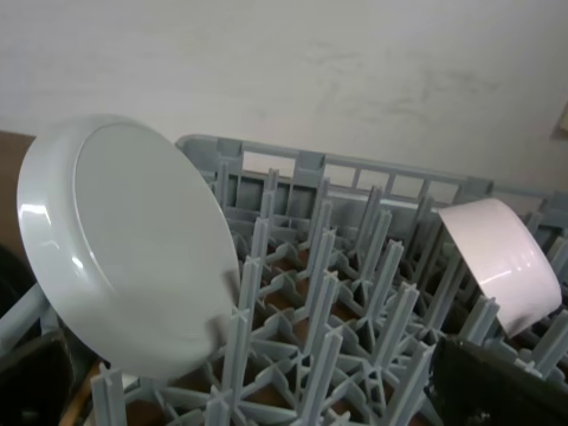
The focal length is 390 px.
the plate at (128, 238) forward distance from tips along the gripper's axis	12.0 cm
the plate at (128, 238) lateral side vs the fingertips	Left
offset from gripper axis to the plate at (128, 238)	Left 7.1 cm and down 3.3 cm
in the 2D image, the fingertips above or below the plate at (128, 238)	Below
